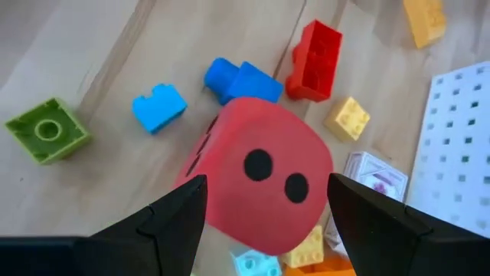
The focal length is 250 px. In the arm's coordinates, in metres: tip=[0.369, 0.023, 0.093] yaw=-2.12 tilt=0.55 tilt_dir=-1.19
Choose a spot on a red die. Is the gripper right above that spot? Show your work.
Red die: at (264, 184)
Where the gripper would land: (248, 179)
Offset right in the picture: about 0.009 m
Offset up in the picture: about -0.003 m
Picture right, in the arm's axes = (cos(yaw), sin(yaw)) = (cos(-2.12), sin(-2.12)) = (-0.522, -0.853)
Picture up, in the arm's axes = (-sin(yaw), cos(yaw)) = (0.853, -0.522)
Move = offset right * picture right + offset up * picture up = 0.009 * (-0.522, -0.853) + (-0.003) * (0.853, -0.522) = (-0.007, -0.006) m
New position = tip + move = (0.369, 0.023) + (-0.007, -0.006) = (0.362, 0.017) m
Length of the move = sqrt((-0.007)^2 + (-0.006)^2) = 0.009 m
Lined up (within 0.02 m)? 0.009 < 0.02, so yes
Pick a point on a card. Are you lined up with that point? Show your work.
Card: at (375, 178)
Where the gripper would land: (248, 179)
Offset right in the picture: about 0.157 m
Offset up in the picture: about -0.007 m
Picture right, in the arm's axes = (cos(yaw), sin(yaw)) = (cos(-2.12), sin(-2.12)) = (-0.522, -0.853)
Picture up, in the arm's axes = (-sin(yaw), cos(yaw)) = (0.853, -0.522)
Move = offset right * picture right + offset up * picture up = 0.157 * (-0.522, -0.853) + (-0.007) * (0.853, -0.522) = (-0.088, -0.130) m
New position = tip + move = (0.369, 0.023) + (-0.088, -0.130) = (0.281, -0.107) m
Length of the move = sqrt((-0.088)^2 + (-0.130)^2) = 0.157 m
Lined up (within 0.02 m)? 0.157 >= 0.02, so no
